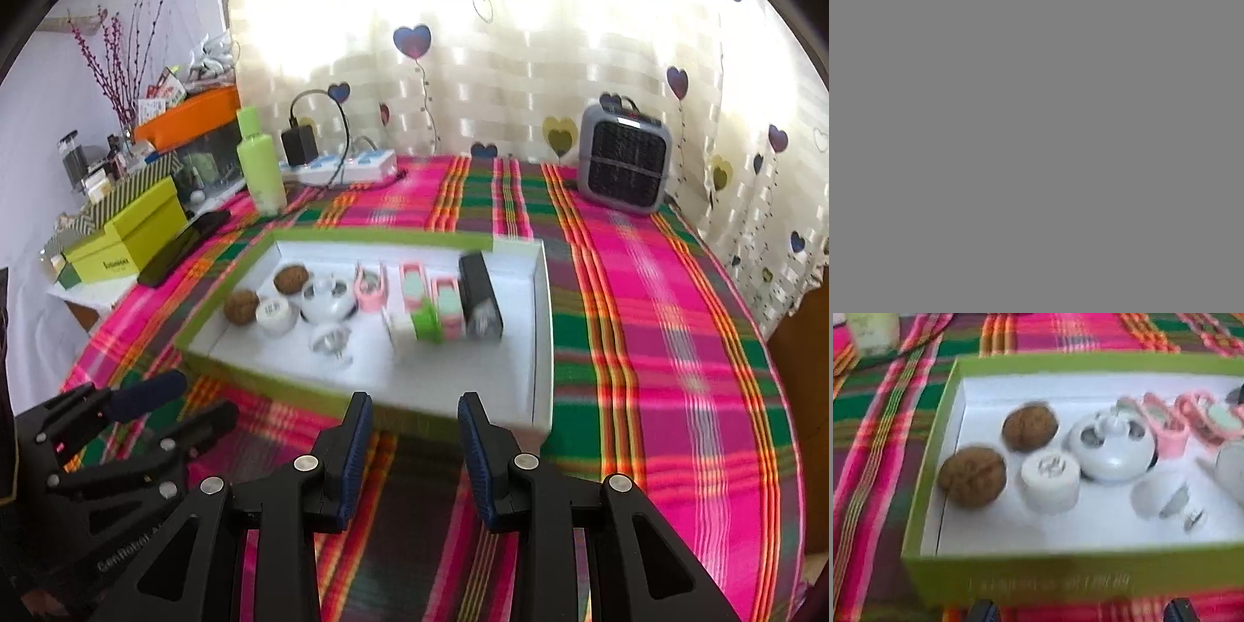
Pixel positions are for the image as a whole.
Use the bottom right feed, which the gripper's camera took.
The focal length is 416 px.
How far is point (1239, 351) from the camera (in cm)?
33.1
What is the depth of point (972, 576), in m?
0.14
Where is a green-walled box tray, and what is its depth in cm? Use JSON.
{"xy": [1082, 579], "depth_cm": 14.8}
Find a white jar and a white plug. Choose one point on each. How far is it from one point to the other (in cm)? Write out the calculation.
White jar: pixel (1050, 483), depth ≈ 18.1 cm
White plug: pixel (1159, 497), depth ≈ 19.4 cm
Difference in the image plane ≈ 5.1 cm
Depth difference = 19.4 - 18.1 = 1.3 cm
Distance = sqrt(difference in the image plane^2 + depth difference^2) = sqrt(5.1^2 + 1.3^2) = 5.3 cm
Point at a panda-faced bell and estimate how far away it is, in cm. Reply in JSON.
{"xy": [1112, 450], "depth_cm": 20.0}
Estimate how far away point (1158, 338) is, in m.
0.34
